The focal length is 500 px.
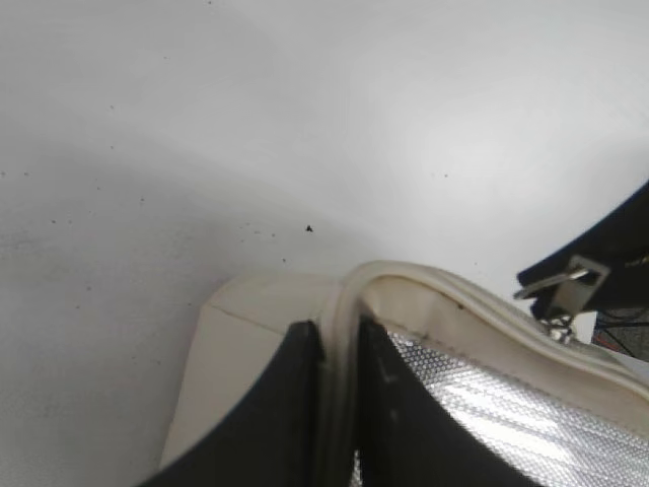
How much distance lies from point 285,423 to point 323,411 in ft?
0.094

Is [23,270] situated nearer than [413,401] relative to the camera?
No

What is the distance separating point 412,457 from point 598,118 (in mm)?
334

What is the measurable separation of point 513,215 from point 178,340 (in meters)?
0.205

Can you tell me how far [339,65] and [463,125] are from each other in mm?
83

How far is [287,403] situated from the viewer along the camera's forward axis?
0.083 metres

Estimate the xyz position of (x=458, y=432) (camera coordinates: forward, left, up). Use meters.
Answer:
(0.075, -0.020, -0.031)

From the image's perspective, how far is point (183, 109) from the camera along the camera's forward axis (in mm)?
247

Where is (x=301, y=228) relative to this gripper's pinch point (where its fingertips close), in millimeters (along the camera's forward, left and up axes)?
(140, 15, 34)

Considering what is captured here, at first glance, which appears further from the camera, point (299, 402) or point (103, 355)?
point (103, 355)

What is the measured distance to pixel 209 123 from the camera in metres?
0.250

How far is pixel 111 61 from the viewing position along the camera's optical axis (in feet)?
0.784

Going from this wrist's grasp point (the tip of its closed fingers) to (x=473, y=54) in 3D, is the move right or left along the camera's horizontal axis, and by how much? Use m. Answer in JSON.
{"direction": "right", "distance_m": 0.087}

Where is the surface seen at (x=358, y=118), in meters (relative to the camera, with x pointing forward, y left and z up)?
(0.276, -0.019, 0.060)

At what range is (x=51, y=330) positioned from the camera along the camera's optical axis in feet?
0.722

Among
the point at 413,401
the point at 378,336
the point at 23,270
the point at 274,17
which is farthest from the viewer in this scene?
the point at 274,17

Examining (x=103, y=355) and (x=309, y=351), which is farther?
(x=103, y=355)

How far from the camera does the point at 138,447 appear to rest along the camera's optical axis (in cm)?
22.6

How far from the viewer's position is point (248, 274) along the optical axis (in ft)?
0.816

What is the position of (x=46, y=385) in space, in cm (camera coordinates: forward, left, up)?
(21.7, 12.0, -6.8)

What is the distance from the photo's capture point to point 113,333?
0.227 m

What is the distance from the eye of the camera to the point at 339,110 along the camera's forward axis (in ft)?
0.896

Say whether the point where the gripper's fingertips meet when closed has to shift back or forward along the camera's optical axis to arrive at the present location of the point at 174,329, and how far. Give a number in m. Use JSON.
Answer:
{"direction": "forward", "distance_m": 0.116}

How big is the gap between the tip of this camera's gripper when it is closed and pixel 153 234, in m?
0.147

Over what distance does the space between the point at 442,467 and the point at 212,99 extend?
0.221m

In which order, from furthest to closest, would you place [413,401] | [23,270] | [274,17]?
[274,17]
[23,270]
[413,401]

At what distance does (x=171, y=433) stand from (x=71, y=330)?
64 millimetres
